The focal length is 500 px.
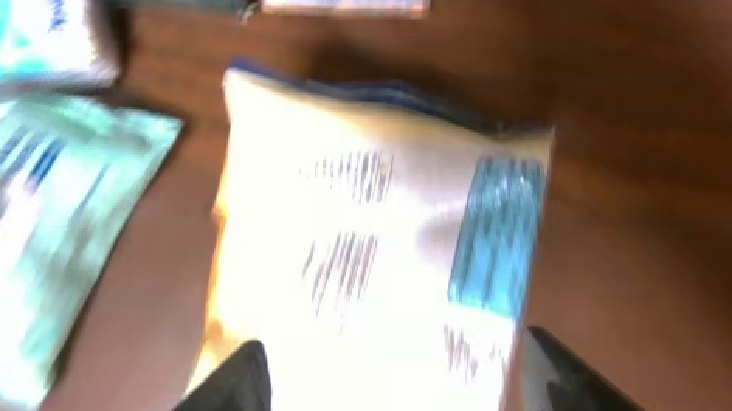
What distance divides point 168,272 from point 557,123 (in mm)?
182

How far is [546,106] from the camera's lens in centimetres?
22.1

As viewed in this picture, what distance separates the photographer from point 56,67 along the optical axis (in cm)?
19.8

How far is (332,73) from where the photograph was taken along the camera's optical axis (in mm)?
224

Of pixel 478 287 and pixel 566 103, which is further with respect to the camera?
pixel 566 103

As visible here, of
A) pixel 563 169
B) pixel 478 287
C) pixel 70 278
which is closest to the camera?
pixel 478 287

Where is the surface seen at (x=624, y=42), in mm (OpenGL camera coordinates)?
(118, 74, -223)

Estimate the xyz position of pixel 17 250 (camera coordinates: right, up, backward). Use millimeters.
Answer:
(-124, -16, -182)

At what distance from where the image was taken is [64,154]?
7.29 inches

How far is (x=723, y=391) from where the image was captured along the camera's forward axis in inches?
8.26

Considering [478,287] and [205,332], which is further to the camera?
[205,332]

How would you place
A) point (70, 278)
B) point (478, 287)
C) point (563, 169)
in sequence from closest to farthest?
point (478, 287), point (70, 278), point (563, 169)

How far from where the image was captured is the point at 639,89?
0.221 meters

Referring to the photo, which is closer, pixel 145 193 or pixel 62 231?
pixel 62 231

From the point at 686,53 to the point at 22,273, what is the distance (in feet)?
0.944

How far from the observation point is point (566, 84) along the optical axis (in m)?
0.222

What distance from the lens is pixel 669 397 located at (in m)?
0.210

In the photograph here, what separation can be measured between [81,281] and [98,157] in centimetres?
5.2

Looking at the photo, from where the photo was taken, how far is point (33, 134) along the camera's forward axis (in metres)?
0.185

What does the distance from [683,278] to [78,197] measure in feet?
0.813

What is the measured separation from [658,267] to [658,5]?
0.120 m

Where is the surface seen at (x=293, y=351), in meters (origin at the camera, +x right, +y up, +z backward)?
(-0.026, -0.052, -0.181)

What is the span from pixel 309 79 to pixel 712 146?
0.599 feet
